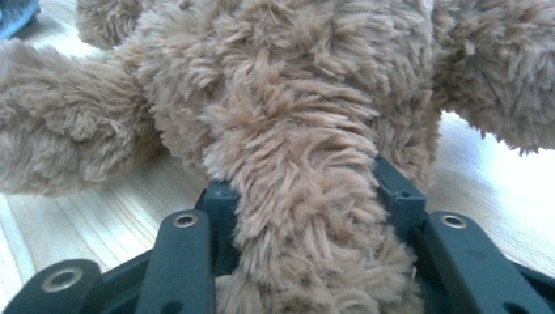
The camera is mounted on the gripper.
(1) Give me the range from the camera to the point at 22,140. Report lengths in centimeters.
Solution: 10.2 centimeters
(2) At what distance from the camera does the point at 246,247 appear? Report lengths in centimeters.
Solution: 7.1 centimeters
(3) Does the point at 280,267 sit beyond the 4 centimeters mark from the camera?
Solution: Yep
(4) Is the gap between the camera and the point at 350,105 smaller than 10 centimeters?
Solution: Yep
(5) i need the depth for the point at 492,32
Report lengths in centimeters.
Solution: 8.5 centimeters
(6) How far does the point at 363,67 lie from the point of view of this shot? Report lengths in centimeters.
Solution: 7.9 centimeters
